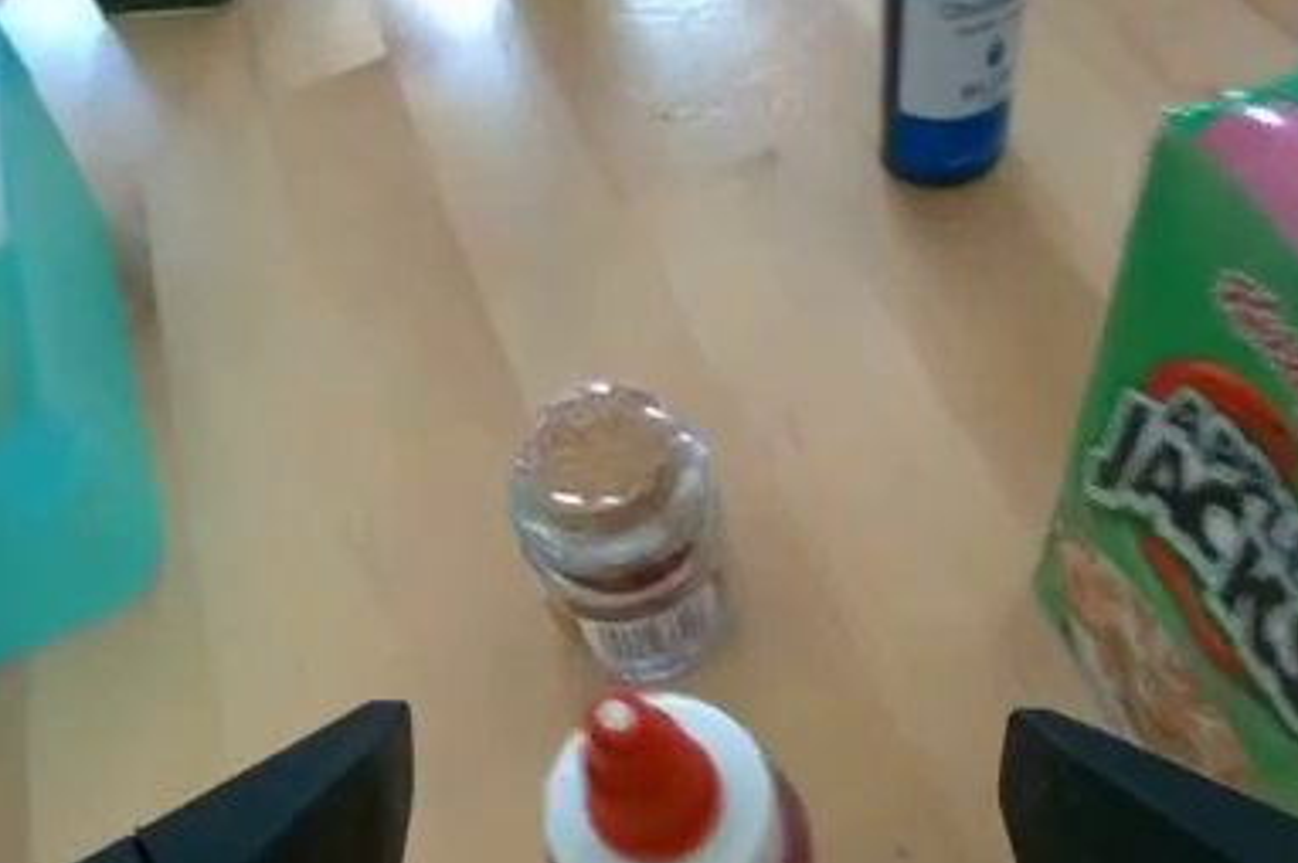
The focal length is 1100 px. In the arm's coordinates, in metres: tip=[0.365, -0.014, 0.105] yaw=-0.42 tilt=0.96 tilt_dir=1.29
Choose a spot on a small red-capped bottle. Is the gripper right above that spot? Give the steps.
Small red-capped bottle: pixel (677, 827)
Going straight down, the gripper lands at: (714, 791)
Gap right in the image ~ -0.004 m
Gap up in the image ~ -0.003 m
Image right, in the arm's axes = (cos(yaw), sin(yaw)) = (cos(-0.42), sin(-0.42)) = (0.913, -0.408)
Image up, in the arm's axes = (-sin(yaw), cos(yaw)) = (0.408, 0.913)
Move = gap right * image right + gap up * image up = -0.004 * (0.913, -0.408) + (-0.003) * (0.408, 0.913) = (-0.005, -0.001) m
New position = tip + move = (0.365, -0.014) + (-0.005, -0.001) = (0.360, -0.015) m
Length of the move = sqrt((-0.005)**2 + (-0.001)**2) = 0.005 m
Lined up (within 0.02 m)? 0.005 < 0.02, so yes
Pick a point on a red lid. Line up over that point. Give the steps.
Red lid: pixel (647, 766)
Going straight down, the gripper lands at: (714, 791)
Gap right in the image ~ -0.006 m
Gap up in the image ~ 0.001 m
Image right, in the arm's axes = (cos(yaw), sin(yaw)) = (cos(-0.42), sin(-0.42)) = (0.913, -0.408)
Image up, in the arm's axes = (-sin(yaw), cos(yaw)) = (0.408, 0.913)
Move = gap right * image right + gap up * image up = -0.006 * (0.913, -0.408) + 0.001 * (0.408, 0.913) = (-0.005, 0.003) m
New position = tip + move = (0.365, -0.014) + (-0.005, 0.003) = (0.360, -0.011) m
Length of the move = sqrt((-0.005)**2 + 0.003**2) = 0.006 m
Already lined up (within 0.02 m)? 0.006 < 0.02, so yes
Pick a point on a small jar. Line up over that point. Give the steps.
Small jar: pixel (609, 477)
Going straight down, the gripper lands at: (714, 791)
Gap right in the image ~ -0.018 m
Gap up in the image ~ 0.077 m
Image right, in the arm's axes = (cos(yaw), sin(yaw)) = (cos(-0.42), sin(-0.42)) = (0.913, -0.408)
Image up, in the arm's axes = (-sin(yaw), cos(yaw)) = (0.408, 0.913)
Move = gap right * image right + gap up * image up = -0.018 * (0.913, -0.408) + 0.077 * (0.408, 0.913) = (0.015, 0.078) m
New position = tip + move = (0.365, -0.014) + (0.015, 0.078) = (0.380, 0.064) m
Length of the move = sqrt(0.015**2 + 0.078**2) = 0.079 m
Already lined up (within 0.02 m)? 0.079 >= 0.02, so no
